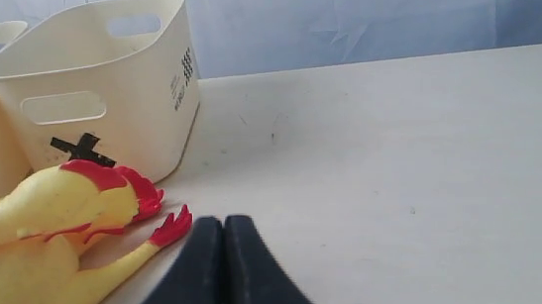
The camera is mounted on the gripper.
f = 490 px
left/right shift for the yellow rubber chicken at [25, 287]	left 5.2 in
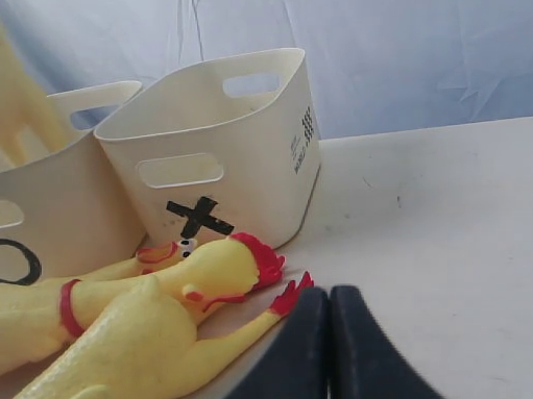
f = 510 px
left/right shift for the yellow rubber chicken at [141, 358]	left 4.8 in
